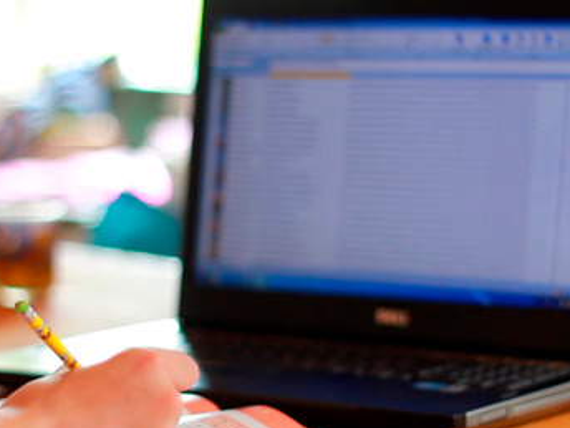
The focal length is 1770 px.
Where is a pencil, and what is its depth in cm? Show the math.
Location: (47, 334)
Edge pixels: (19, 302), (75, 367)
Apparent size = sqrt((75 - 19)^2 + (367 - 302)^2) = 86 px
Real size: about 5.2 cm
Depth = focal length * real size / apparent size = 1770 * 5.2 / 86 = 107.0 cm
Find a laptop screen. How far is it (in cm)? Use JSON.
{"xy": [421, 158], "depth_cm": 140.8}
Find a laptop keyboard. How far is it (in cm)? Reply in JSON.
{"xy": [376, 360], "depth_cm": 133.5}
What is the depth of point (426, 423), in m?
1.166
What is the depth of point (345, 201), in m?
1.436
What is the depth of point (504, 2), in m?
1.395
